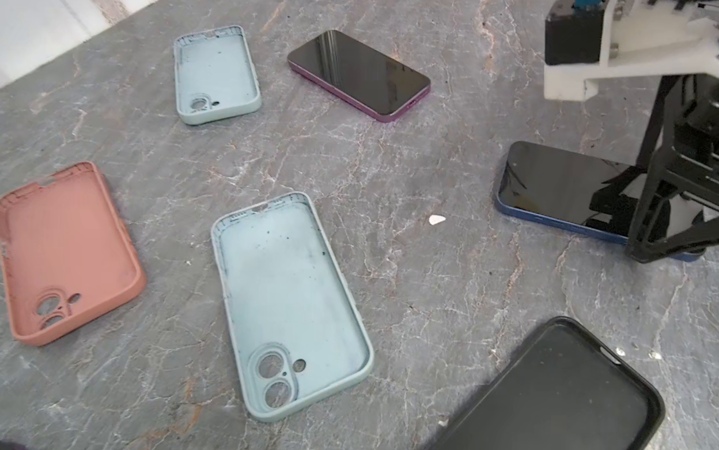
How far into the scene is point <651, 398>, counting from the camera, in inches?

It's about 7.4 inches away.

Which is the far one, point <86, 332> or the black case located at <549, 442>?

The more distant is point <86, 332>.

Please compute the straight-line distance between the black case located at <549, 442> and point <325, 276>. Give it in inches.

Around 6.5 inches, point to point.

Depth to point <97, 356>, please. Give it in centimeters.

I'd estimate 25.8 centimeters.

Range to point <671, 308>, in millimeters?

Point <671, 308> sits about 220 millimeters away.

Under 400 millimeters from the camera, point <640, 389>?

yes

